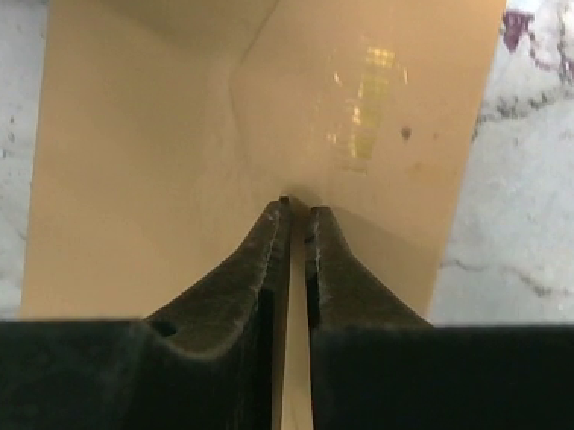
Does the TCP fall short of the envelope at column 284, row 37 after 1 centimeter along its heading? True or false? true
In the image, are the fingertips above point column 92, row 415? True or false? true
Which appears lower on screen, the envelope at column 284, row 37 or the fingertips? the fingertips
